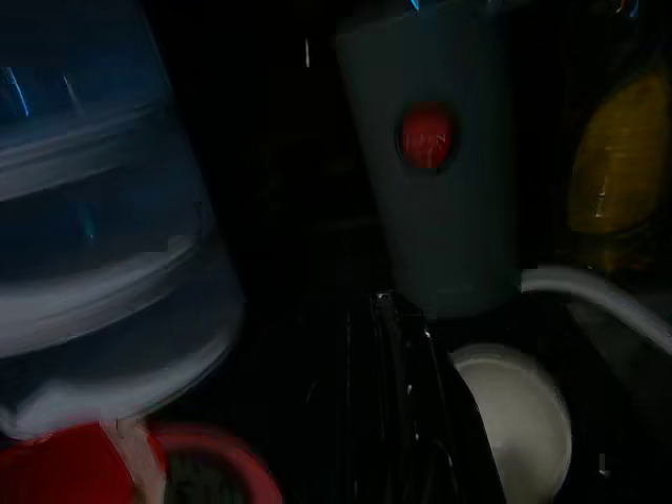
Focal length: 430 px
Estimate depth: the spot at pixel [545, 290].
About 37.0 cm
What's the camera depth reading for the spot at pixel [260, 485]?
About 24.0 cm
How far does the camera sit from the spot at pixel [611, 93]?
About 33.9 cm
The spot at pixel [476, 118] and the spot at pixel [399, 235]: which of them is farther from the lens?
The spot at pixel [399, 235]
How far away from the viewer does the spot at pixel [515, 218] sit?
About 34.3 cm
